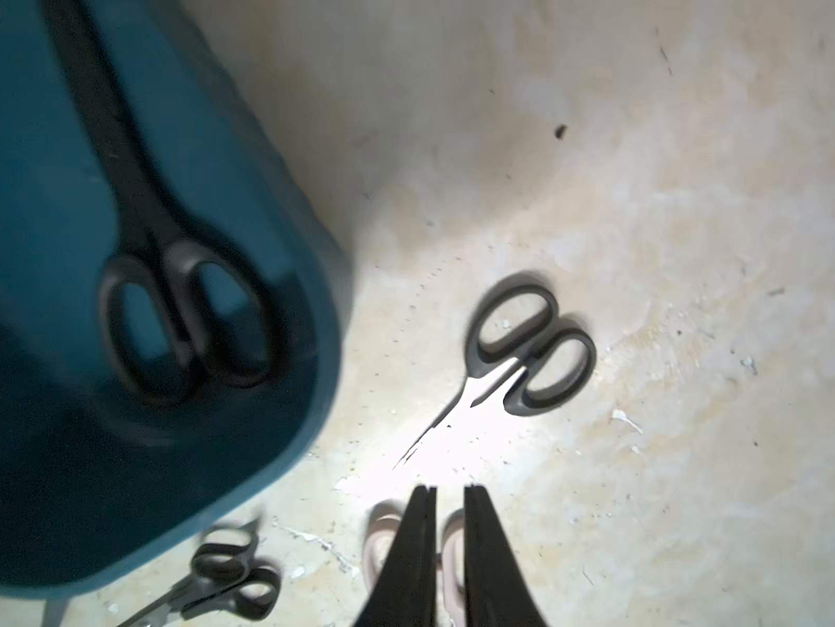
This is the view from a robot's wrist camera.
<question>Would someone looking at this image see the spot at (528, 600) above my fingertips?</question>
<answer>no</answer>
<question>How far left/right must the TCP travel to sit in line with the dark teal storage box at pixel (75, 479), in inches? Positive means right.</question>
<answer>-5.8</answer>
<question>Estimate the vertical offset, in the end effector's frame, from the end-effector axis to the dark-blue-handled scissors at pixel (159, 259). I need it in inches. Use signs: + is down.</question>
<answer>-1.5</answer>
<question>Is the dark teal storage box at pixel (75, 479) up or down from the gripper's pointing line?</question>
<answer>down</answer>
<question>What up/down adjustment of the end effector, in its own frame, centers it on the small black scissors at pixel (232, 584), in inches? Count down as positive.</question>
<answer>4.9</answer>
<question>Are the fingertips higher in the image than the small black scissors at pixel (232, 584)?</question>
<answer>yes</answer>
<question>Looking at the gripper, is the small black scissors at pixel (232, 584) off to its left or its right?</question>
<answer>left</answer>
